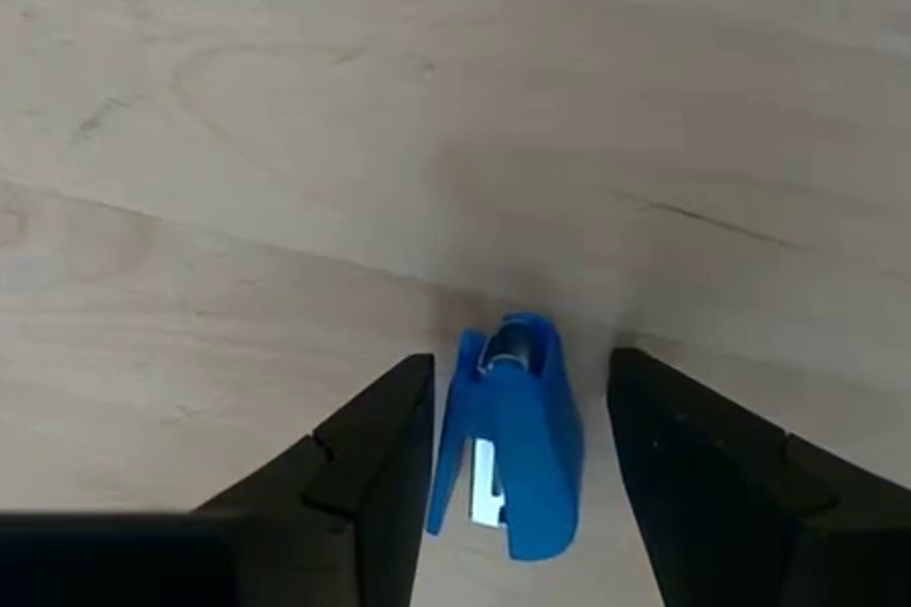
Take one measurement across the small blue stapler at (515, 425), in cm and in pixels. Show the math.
True size ~ 3.6 cm
Opposite edges: (501, 525), (531, 312)
Size in the image = sqrt((531 - 501)**2 + (525 - 312)**2) = 215 px
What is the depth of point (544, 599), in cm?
13.7
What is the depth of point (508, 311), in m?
0.11
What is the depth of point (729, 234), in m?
0.09
